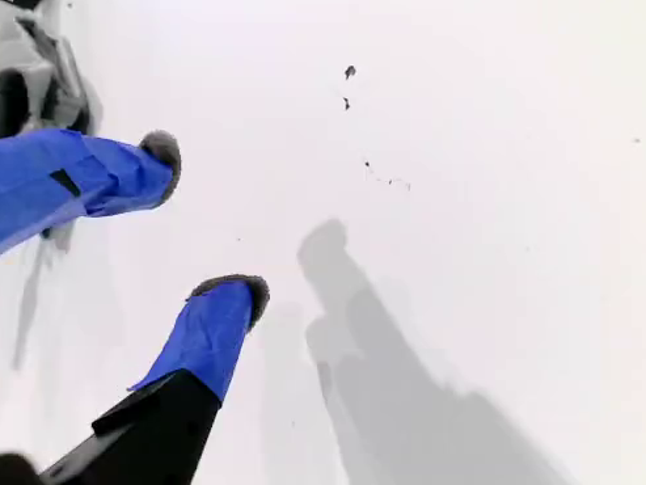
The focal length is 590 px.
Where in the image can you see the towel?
[45, 79]

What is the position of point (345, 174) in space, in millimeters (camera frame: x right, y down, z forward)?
(6, -17, 147)

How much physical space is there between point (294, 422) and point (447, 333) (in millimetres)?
57

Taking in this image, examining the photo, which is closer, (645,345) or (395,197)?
(645,345)

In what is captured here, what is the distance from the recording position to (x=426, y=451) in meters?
0.12

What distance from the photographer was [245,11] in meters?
0.19

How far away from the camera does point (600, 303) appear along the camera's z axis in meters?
0.10

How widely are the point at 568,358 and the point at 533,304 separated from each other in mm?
10

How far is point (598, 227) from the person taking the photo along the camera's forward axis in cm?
9.8

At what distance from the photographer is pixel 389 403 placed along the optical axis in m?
0.13

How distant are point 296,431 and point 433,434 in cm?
4.7

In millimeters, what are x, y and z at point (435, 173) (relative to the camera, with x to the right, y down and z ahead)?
(23, -14, 124)

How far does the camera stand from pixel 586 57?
0.10 meters

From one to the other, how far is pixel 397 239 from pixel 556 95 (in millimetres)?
44

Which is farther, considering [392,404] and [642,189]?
[392,404]

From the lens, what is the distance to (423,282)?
0.410 feet

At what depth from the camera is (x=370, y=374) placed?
135mm
